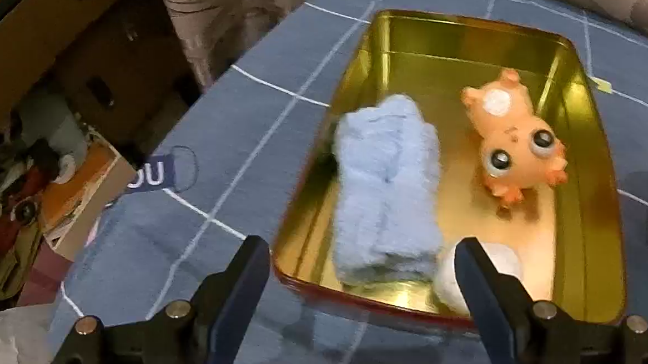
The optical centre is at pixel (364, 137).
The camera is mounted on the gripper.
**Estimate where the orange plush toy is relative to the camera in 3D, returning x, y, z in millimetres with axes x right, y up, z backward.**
(94, 0, -188)

